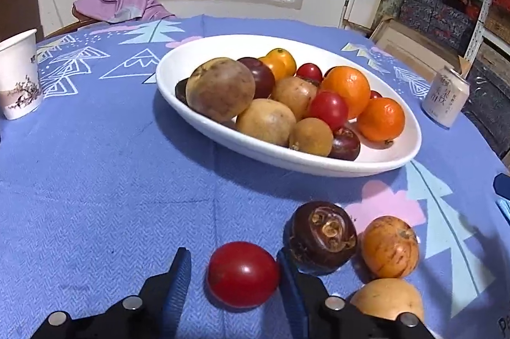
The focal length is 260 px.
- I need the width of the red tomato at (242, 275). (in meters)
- approx. 0.031 meters
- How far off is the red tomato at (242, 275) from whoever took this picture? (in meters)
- approx. 0.100 meters
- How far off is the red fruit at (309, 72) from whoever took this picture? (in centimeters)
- approx. 23.7 centimeters
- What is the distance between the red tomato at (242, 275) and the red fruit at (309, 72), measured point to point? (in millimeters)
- approx. 222 millimeters
